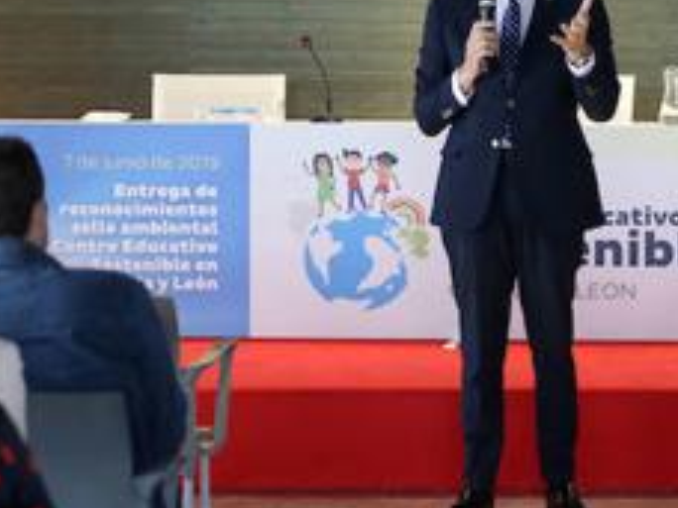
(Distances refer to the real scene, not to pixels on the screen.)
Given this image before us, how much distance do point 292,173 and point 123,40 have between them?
322cm

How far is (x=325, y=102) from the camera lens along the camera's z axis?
41.0 feet

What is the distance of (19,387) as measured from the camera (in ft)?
13.2

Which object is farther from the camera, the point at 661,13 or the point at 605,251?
the point at 661,13

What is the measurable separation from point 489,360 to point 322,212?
2016 mm

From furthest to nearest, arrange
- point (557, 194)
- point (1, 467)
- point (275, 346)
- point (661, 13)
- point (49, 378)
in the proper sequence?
point (661, 13), point (275, 346), point (557, 194), point (49, 378), point (1, 467)

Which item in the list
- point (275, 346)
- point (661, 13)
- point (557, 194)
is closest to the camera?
point (557, 194)

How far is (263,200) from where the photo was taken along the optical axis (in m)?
9.58

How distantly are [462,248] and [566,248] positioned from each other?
315mm

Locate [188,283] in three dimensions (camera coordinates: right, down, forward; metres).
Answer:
(-0.57, 0.11, 9.64)

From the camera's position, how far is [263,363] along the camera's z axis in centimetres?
895

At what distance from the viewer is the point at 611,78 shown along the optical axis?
761cm

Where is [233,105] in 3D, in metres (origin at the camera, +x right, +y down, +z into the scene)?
(-0.46, -0.65, 11.11)

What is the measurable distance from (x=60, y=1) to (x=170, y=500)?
24.2 feet

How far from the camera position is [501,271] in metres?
7.75

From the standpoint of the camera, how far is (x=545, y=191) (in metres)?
7.68

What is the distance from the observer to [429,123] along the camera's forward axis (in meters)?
7.76

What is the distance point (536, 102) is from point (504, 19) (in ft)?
0.89

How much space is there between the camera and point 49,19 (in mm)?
12597

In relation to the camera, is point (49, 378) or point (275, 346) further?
point (275, 346)

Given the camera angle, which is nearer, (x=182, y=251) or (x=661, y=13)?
(x=182, y=251)

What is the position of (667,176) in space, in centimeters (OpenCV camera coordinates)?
(123, -29, 958)

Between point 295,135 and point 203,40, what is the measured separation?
3084mm
